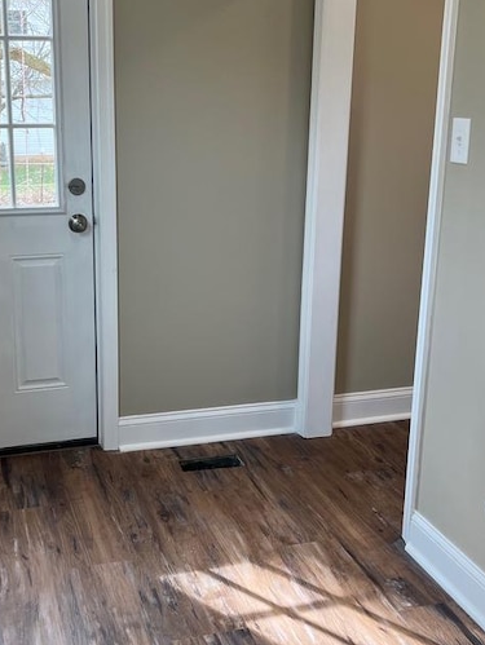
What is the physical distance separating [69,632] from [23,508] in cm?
68

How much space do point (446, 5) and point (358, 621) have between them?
5.65 ft

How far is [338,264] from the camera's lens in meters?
3.26

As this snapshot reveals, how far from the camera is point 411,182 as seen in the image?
3391 mm

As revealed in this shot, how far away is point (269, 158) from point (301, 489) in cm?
126

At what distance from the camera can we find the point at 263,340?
3.36 m

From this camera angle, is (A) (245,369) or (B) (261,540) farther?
(A) (245,369)

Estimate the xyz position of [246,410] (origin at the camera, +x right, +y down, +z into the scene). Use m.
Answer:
(0.01, 0.36, 3.40)

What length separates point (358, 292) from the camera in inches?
135

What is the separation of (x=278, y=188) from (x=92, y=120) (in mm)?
777

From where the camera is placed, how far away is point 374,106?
10.6 ft

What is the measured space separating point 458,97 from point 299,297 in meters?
1.27

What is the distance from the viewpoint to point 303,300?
10.9 feet

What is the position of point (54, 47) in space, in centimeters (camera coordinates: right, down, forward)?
(-67, -98, 280)

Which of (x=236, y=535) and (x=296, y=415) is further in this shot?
(x=296, y=415)

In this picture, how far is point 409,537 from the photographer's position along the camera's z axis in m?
2.66

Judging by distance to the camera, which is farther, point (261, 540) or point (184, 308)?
point (184, 308)

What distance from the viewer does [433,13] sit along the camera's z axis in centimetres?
322

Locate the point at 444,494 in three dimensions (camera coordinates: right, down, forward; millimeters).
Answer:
(597, 511, 2501)

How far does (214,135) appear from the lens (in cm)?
304

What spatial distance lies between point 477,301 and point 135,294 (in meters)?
1.34
